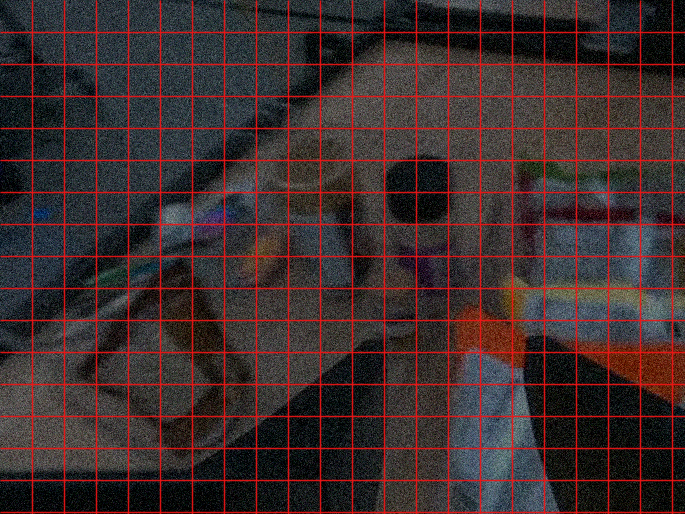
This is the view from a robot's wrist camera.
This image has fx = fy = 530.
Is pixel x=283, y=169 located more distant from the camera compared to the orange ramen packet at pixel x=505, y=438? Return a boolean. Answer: True
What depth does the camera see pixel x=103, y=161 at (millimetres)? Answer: 2369
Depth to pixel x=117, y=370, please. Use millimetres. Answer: 281
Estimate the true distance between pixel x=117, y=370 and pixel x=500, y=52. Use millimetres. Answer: 580
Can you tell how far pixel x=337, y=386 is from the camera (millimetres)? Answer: 82
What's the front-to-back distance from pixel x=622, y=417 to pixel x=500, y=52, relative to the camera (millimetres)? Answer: 585
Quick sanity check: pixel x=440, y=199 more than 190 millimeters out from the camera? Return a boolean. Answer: True
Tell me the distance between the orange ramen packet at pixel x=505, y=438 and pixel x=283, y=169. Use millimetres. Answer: 228
